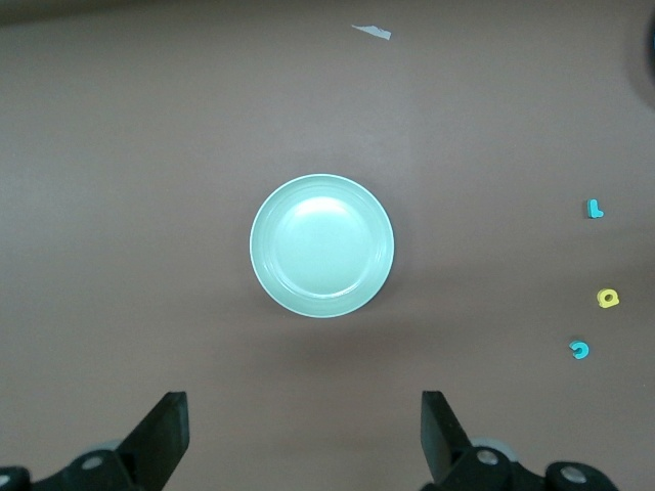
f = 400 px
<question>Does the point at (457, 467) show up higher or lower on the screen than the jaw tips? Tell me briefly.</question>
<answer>In the 2D image, the point at (457, 467) appears lower than the jaw tips.</answer>
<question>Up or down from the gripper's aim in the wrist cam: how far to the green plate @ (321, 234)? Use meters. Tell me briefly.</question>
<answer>0.049 metres up relative to the gripper axis.</answer>
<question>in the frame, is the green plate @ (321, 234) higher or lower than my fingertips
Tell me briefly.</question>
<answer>In the frame, the green plate @ (321, 234) appears higher than the fingertips.</answer>
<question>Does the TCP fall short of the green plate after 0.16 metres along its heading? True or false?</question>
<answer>true</answer>
